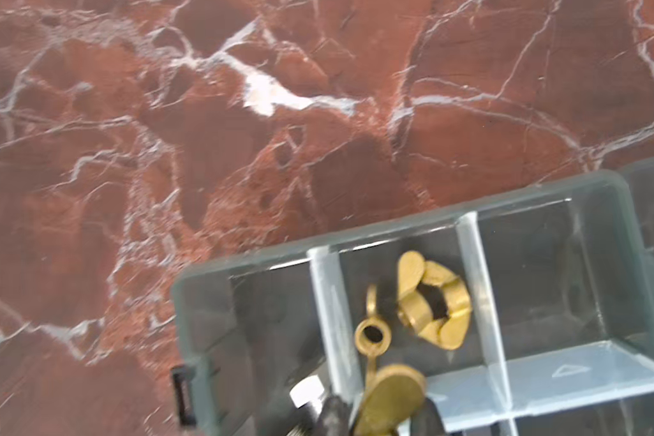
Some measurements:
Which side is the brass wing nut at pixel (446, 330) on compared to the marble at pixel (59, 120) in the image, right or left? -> right
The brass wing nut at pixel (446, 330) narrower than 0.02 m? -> No
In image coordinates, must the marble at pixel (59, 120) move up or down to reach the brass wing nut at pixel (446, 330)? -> down
